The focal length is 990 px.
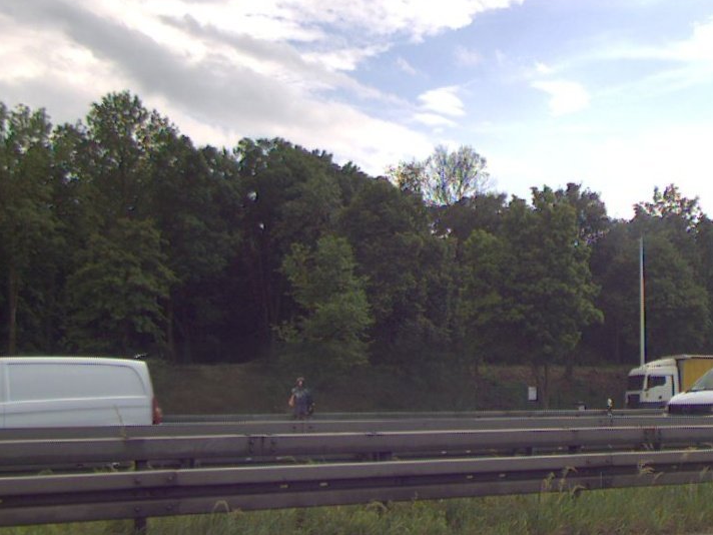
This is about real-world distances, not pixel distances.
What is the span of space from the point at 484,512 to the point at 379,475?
1024 millimetres

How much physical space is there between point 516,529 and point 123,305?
56684 millimetres

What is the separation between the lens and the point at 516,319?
44465 millimetres

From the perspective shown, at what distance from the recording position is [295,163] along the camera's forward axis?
7369cm

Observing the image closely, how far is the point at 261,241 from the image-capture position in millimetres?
75533

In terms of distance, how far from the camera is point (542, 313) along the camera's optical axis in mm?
43422

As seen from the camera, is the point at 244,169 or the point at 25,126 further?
the point at 244,169

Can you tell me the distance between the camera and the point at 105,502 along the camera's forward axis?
674 cm

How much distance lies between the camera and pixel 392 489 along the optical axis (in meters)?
7.79

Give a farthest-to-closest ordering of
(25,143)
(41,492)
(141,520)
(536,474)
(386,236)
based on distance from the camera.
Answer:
(25,143) → (386,236) → (536,474) → (141,520) → (41,492)

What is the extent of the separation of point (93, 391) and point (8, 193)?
5606 cm

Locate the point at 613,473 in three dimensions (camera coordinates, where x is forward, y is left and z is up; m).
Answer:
(8.77, -2.36, -1.81)

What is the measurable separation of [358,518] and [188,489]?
1276 mm

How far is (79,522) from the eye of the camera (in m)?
7.42

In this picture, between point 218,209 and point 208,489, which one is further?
point 218,209

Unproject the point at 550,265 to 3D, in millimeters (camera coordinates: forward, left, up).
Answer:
(43884, -8731, 48)

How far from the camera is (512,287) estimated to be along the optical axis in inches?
1720

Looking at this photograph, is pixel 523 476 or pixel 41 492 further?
pixel 523 476

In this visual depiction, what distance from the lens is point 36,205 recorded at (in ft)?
208

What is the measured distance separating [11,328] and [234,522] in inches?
2902

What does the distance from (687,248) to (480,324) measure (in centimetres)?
3904

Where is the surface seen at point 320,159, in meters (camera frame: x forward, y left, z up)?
(75.34, 2.53, 7.67)

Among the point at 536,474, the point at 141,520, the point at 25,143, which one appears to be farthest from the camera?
the point at 25,143
